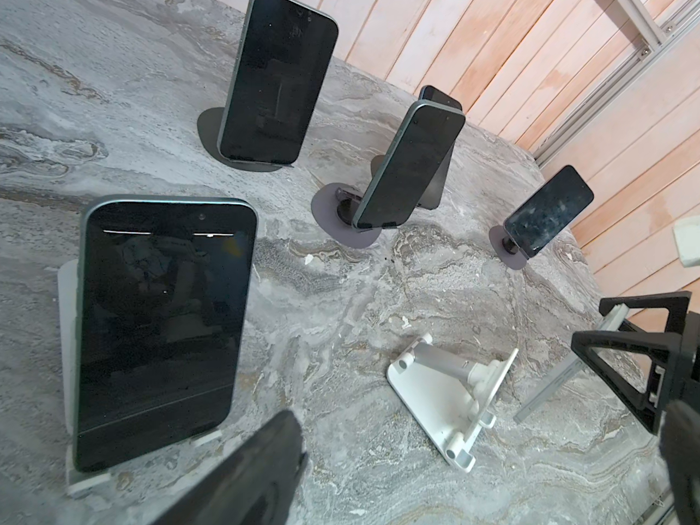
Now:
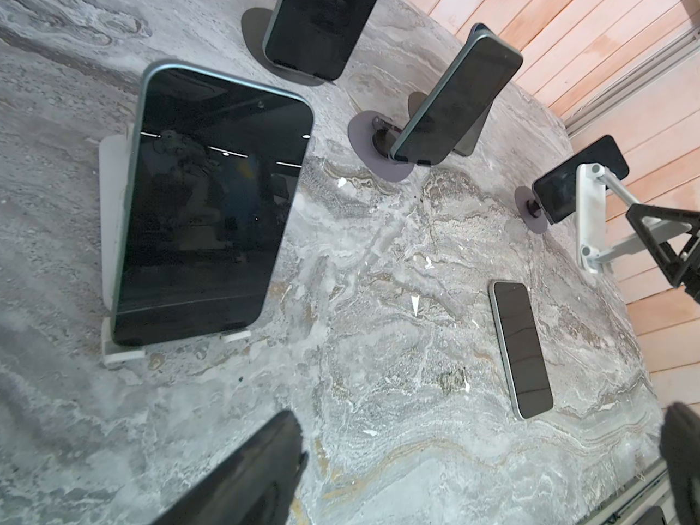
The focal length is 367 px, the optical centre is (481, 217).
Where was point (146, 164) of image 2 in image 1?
[93, 294]
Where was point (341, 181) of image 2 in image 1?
[308, 258]
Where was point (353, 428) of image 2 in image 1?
[339, 510]
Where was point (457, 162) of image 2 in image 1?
[426, 215]
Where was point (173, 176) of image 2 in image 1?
[122, 299]
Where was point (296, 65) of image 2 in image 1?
[252, 156]
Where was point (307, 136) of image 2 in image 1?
[252, 234]
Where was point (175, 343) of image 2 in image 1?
[144, 457]
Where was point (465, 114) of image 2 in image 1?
[420, 175]
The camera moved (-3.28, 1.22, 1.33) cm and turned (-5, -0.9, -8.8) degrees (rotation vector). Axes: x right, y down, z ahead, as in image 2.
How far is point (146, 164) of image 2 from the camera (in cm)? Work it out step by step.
Same point in image 1: (93, 294)
Lens distortion: small
With the camera's turn undone = (93, 294) rotated by (5, 0.9, 8.8) degrees = (103, 202)
Parallax in x = 103 - 146 = -43 px
Pixels from centre = 103 - 481 = -378 px
Depth = (focal length × move right - pixels from centre × move ahead) / parallax = (367 × (-3.28) - (-378) × 1.33) / (-43) = (-1203.76 - (-502.74)) / (-43) = -701.02 / (-43) = 16.3 cm
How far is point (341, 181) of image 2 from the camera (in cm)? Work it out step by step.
Same point in image 1: (308, 258)
Lens distortion: small
With the camera's turn undone = (308, 258) rotated by (5, 0.9, 8.8) degrees = (314, 200)
Parallax in x = 314 - 341 = -27 px
Pixels from centre = 314 - 481 = -167 px
Depth = (focal length × move right - pixels from centre × move ahead) / parallax = (367 × (-3.28) - (-167) × 1.33) / (-27) = (-1203.76 - (-222.11)) / (-27) = -981.65 / (-27) = 36.4 cm
